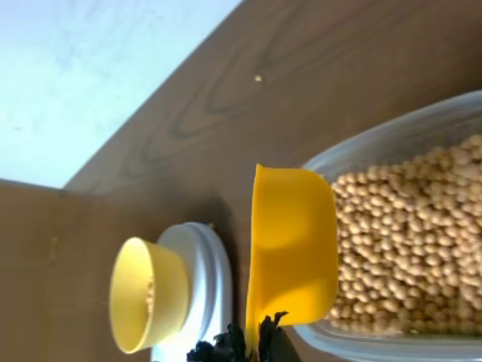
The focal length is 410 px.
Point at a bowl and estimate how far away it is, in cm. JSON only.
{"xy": [161, 286], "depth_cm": 38.7}
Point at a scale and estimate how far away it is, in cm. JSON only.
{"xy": [189, 239], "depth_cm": 43.0}
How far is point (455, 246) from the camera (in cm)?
20.3
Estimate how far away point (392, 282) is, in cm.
22.3
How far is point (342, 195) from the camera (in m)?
0.248
